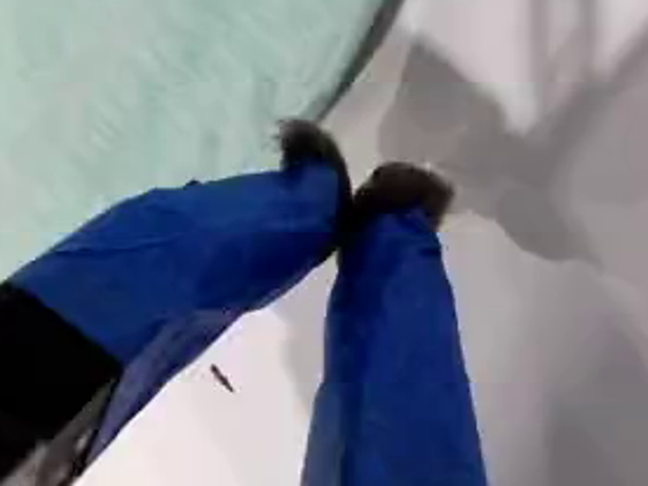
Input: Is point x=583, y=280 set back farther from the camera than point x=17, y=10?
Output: no
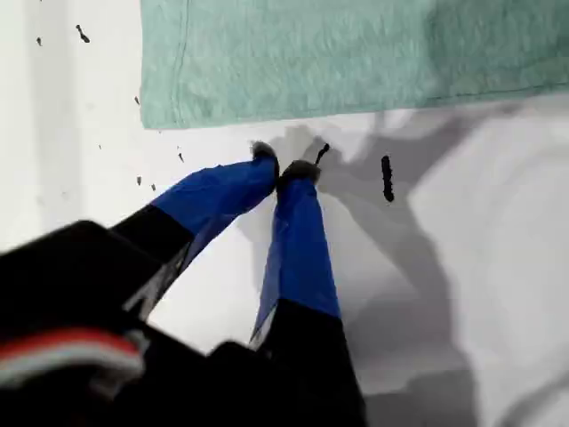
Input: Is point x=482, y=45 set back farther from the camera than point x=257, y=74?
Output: no
